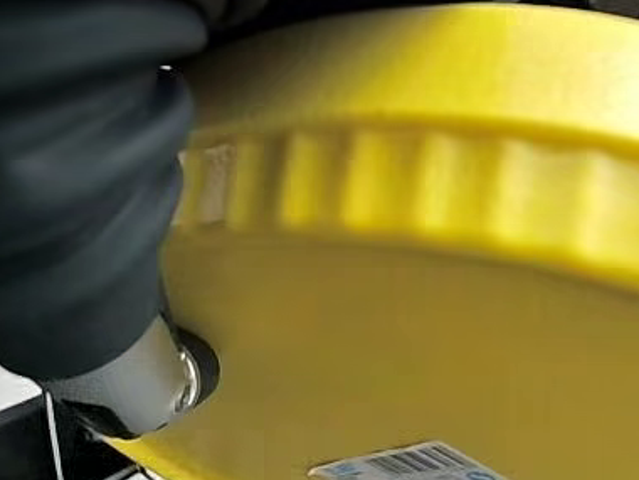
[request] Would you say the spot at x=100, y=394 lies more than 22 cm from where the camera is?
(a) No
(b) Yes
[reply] a
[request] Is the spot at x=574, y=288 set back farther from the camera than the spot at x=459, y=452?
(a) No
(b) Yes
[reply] a
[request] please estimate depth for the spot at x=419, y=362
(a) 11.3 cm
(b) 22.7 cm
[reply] a
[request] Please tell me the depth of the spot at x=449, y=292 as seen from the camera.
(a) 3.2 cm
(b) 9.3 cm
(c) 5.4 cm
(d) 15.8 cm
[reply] b
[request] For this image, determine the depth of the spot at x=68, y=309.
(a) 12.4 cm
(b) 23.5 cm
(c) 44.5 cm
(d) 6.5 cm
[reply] d
